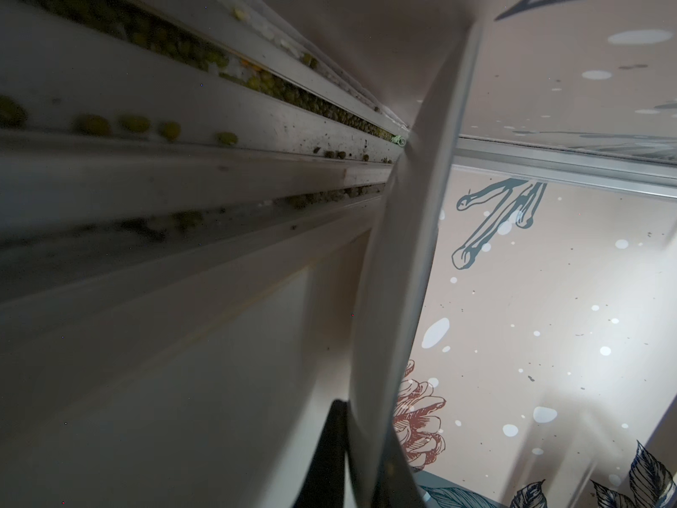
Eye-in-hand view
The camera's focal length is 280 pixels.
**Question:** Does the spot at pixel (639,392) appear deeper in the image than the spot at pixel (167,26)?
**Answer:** yes

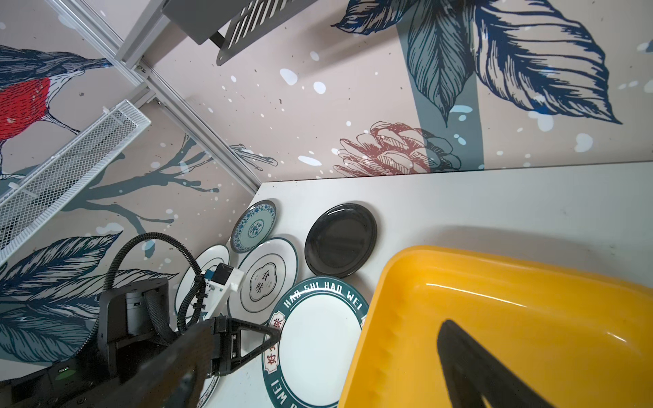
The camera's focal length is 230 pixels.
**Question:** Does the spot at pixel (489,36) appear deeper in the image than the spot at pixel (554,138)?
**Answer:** no

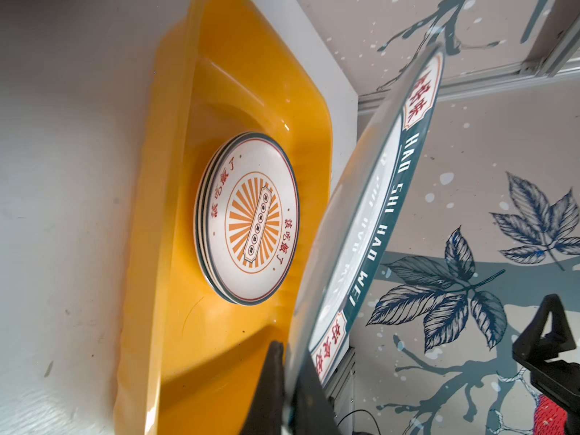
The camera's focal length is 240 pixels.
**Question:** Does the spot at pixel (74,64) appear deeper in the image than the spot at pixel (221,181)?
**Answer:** no

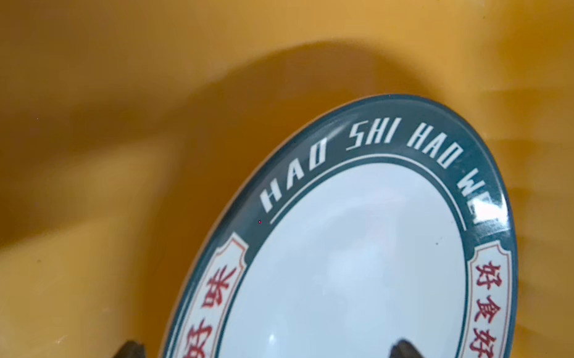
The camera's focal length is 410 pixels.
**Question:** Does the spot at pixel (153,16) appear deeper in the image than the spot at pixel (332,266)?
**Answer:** no

